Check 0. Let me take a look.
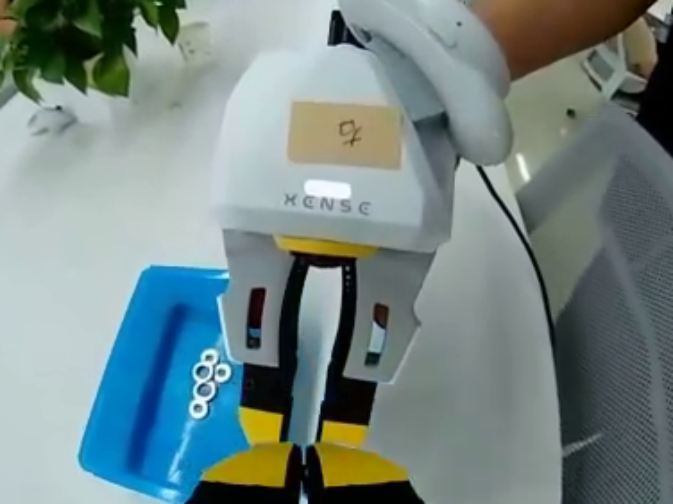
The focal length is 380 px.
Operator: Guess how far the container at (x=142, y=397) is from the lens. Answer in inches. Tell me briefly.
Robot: 9.9 inches from the camera.
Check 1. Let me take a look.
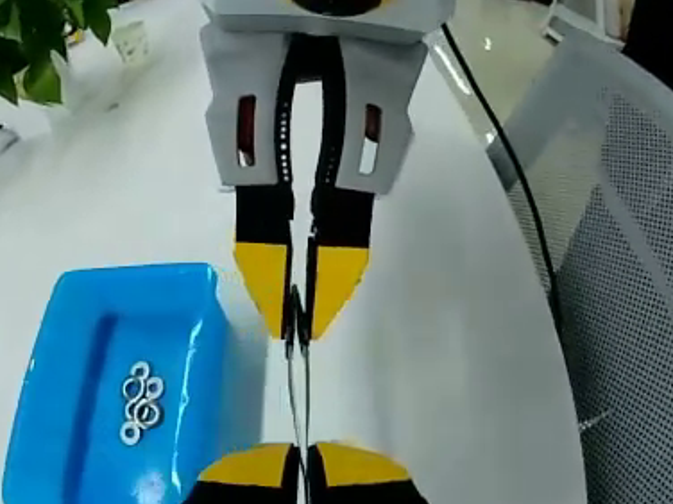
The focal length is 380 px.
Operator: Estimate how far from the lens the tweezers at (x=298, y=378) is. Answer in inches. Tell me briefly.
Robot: Approximately 8.7 inches.
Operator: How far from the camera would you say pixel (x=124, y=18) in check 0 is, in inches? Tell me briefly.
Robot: I'd estimate 16.2 inches.
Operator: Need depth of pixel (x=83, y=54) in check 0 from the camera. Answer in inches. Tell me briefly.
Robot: Its depth is about 15.5 inches.
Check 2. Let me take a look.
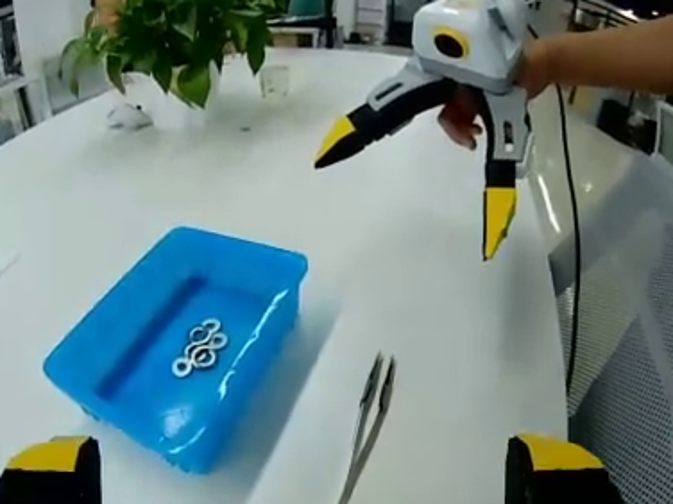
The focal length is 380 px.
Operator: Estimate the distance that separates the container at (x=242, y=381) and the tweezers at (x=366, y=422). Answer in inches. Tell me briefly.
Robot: approx 3.3 inches
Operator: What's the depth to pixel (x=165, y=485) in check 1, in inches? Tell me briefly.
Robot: Pixel (x=165, y=485) in check 1 sits about 6.8 inches away.
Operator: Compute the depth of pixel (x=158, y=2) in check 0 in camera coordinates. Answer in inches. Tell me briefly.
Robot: About 15.7 inches from the camera.
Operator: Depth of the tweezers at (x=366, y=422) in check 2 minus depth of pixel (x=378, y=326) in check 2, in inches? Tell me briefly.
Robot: That's about -2.7 inches.
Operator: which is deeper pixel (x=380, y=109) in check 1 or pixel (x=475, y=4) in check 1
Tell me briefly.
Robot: The more distant is pixel (x=475, y=4) in check 1.
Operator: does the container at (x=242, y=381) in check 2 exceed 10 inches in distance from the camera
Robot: No
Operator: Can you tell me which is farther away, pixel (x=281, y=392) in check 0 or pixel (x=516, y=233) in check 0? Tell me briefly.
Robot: Pixel (x=516, y=233) in check 0, I'd say.
